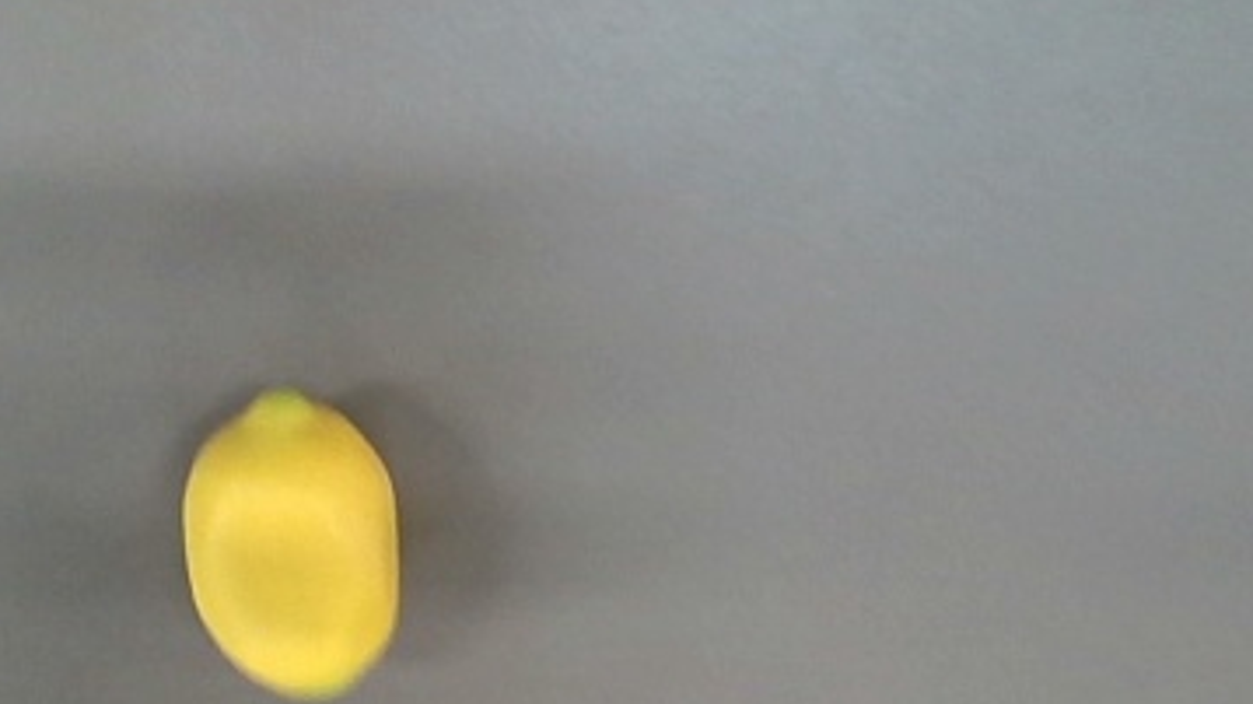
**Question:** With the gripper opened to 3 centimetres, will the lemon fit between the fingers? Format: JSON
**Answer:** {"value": false}

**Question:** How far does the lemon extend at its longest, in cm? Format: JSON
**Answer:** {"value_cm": 8.9}

